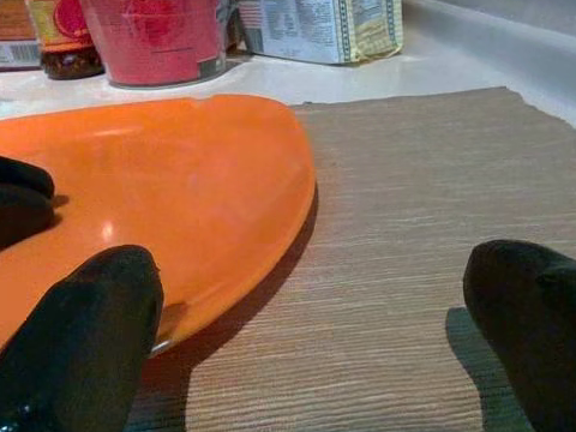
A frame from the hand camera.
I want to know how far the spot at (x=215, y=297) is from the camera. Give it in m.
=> Around 0.125 m.
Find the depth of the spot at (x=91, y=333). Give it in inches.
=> Around 2.7 in.
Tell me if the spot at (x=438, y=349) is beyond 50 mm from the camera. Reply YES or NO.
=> YES.
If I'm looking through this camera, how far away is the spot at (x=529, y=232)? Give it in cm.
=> Around 16.5 cm.
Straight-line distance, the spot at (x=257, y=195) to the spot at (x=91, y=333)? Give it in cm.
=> Around 12.1 cm.
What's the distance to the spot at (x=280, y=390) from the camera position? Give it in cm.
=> Around 11.3 cm.
